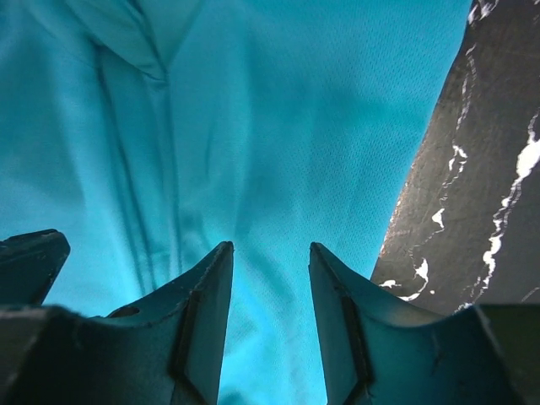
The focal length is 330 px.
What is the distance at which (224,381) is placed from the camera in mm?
209

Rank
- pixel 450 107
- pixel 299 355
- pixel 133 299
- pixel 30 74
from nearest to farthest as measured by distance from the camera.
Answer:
pixel 30 74, pixel 450 107, pixel 133 299, pixel 299 355

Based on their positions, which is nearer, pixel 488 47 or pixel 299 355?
pixel 488 47

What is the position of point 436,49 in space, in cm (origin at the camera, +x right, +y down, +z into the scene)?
(6.6, -6.3, 13.2)

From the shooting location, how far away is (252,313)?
7.31 inches

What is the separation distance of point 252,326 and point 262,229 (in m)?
0.063

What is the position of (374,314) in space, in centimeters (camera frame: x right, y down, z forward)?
(2.1, 2.2, 6.8)

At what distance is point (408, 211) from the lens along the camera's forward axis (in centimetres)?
16.9

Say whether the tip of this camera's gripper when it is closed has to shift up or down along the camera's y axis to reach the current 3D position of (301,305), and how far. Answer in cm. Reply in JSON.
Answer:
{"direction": "down", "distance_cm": 3.7}

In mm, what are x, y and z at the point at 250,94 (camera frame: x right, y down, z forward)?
(-10, -46, 135)

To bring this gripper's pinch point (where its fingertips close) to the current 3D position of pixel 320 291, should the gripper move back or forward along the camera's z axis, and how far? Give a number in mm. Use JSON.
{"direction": "back", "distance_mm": 34}

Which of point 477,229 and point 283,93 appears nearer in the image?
point 283,93

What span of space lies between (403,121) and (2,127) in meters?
0.169

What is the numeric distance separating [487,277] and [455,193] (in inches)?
2.51

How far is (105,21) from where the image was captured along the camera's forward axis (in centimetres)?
10.8

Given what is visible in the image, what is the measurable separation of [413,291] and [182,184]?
145 millimetres

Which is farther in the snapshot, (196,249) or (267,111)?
(196,249)

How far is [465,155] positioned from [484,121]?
1.7cm

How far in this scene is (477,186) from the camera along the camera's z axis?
164 mm

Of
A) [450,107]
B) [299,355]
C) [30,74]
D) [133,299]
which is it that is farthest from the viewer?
[299,355]

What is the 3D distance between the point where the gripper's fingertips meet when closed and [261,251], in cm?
2.2

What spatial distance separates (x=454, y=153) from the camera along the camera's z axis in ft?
0.510

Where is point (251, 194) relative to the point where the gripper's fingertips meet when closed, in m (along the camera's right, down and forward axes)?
(-0.008, -0.025, 0.007)

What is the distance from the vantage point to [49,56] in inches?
4.69

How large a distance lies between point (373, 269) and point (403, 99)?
91 millimetres

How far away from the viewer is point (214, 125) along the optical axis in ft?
0.458

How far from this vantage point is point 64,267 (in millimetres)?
167
